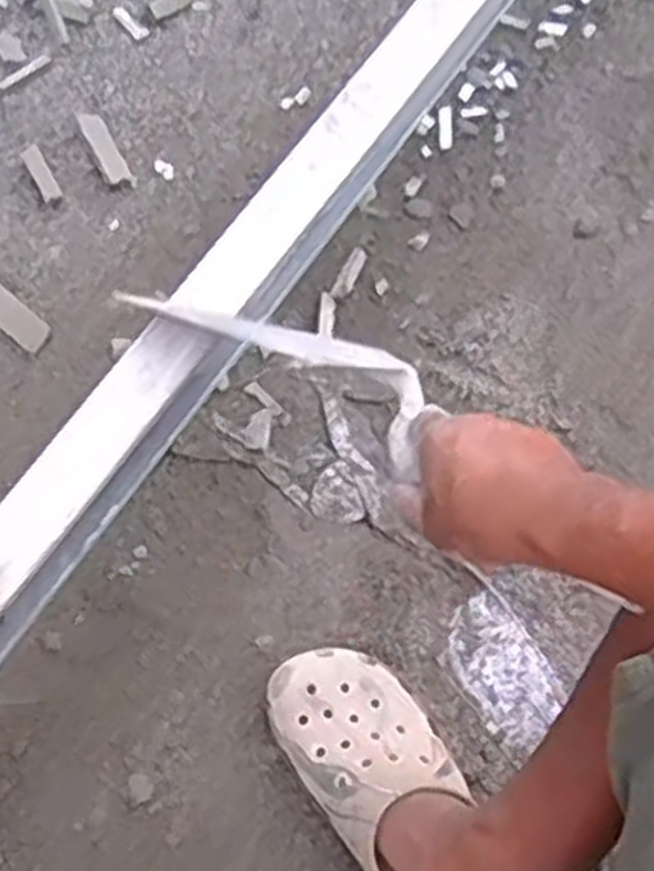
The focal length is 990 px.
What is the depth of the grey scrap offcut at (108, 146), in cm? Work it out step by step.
Endpoints: (83, 112), (123, 187)
Actual span: about 8.3 cm
Span in pixels = sqrt((123 - 83)^2 + (187 - 112)^2) = 85 px
Depth = focal length * actual span / span in pixels = 990 * 8.3 / 85 = 96.7 cm
